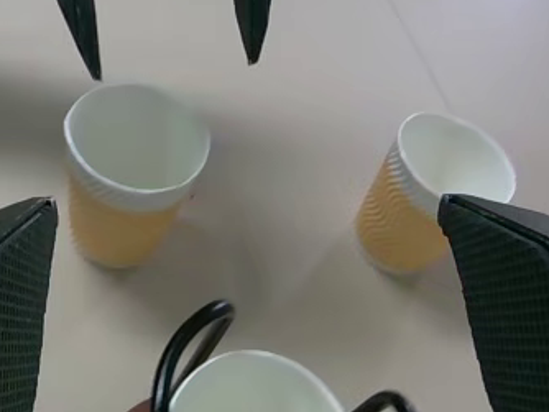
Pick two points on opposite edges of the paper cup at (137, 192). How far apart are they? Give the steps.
Real size ~ 10.1 cm
Edges: (137, 86), (137, 265)
Apparent size = 265 - 86 = 179 px
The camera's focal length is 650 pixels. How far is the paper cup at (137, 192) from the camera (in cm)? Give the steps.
Distance from the camera = focal length * real size / apparent size = 650 * 10.1 / 179 = 36.7 cm
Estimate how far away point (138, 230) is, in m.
0.336
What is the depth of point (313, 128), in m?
0.485
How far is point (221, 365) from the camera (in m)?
0.252
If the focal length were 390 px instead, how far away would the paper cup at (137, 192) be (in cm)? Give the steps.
Distance from the camera = focal length * real size / apparent size = 390 * 10.1 / 179 = 22.0 cm
